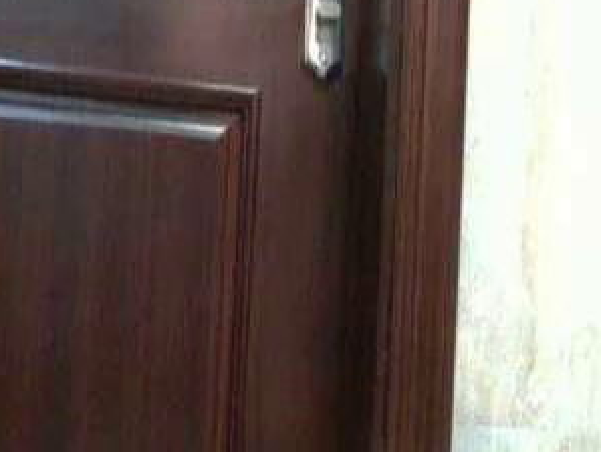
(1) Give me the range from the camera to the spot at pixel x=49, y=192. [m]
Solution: 0.708 m from the camera.
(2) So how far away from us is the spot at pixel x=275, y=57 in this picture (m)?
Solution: Depth: 0.777 m.
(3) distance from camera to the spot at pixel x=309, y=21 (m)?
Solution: Looks like 0.779 m.
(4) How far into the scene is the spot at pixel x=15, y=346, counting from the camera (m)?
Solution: 0.689 m from the camera.
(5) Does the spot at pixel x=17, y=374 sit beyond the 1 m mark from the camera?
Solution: No
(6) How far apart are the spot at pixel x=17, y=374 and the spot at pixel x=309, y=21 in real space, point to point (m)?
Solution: Straight line: 0.450 m.
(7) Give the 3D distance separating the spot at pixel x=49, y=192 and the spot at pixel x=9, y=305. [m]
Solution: About 0.105 m apart.
